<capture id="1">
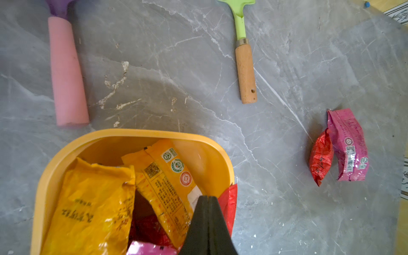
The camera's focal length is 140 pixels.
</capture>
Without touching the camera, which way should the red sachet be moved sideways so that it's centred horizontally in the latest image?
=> Left.
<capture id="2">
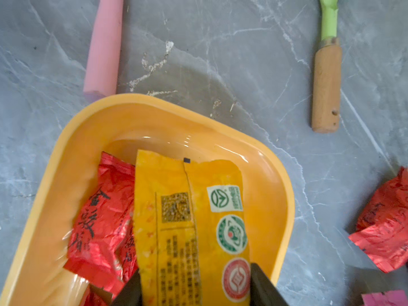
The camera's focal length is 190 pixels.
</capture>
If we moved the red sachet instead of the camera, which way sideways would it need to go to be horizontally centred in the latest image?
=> Left.
